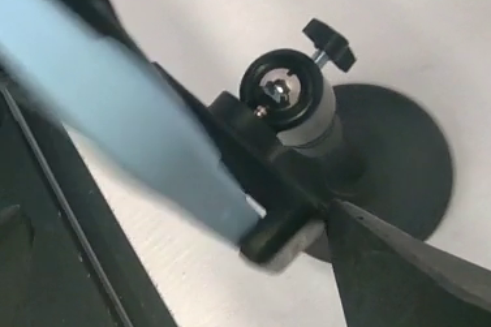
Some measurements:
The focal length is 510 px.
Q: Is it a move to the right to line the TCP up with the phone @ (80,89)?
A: No
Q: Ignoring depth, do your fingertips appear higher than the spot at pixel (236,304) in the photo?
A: Yes
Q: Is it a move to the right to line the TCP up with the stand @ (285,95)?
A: Yes
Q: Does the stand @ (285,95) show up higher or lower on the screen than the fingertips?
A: Higher
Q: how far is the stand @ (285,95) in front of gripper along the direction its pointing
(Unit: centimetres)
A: 3.8
